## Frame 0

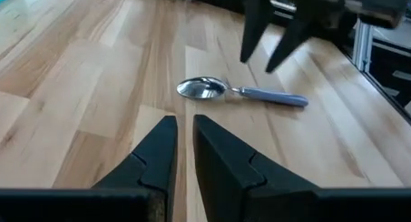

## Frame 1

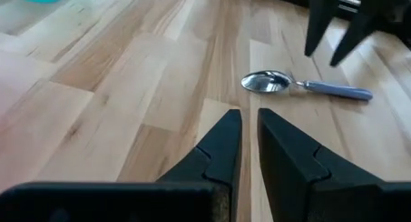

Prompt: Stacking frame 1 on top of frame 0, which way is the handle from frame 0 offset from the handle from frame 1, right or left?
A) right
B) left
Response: B)

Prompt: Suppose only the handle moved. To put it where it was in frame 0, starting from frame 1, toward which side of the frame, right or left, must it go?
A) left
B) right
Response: A)

